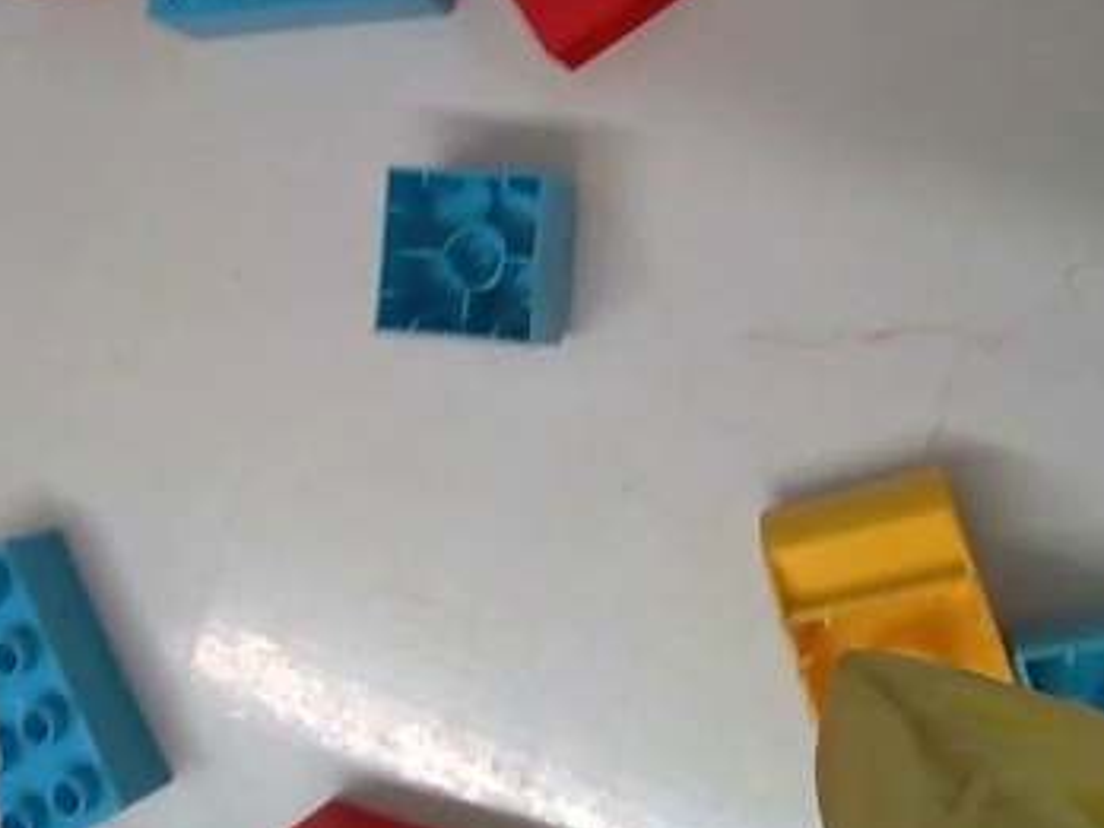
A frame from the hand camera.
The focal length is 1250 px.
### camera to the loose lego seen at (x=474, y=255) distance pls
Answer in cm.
About 24.1 centimeters from the camera.

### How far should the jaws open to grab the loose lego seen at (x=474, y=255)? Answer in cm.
The loose lego seen at (x=474, y=255): about 3.6 centimeters.

